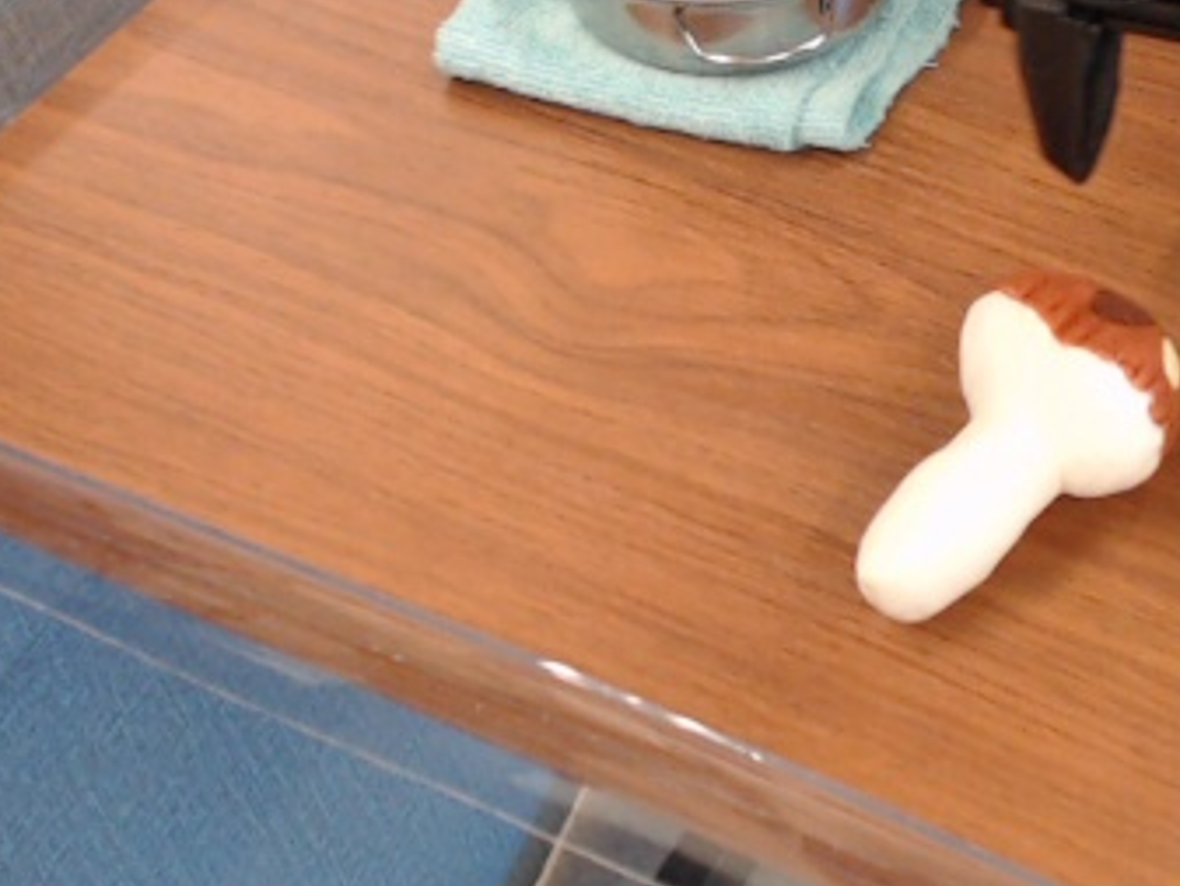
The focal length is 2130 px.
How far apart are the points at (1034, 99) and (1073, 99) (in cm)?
0.8
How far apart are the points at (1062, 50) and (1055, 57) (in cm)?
0.3
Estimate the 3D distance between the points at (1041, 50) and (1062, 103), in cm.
1.4
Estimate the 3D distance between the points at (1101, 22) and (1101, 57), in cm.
2.2
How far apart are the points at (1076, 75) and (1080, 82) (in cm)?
0.2
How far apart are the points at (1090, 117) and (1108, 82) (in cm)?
1.5
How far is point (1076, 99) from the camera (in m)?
0.423
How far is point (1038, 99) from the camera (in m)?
0.426
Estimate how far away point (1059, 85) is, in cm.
42.1
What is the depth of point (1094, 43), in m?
0.421
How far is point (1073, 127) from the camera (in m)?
0.430
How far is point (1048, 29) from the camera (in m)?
0.411
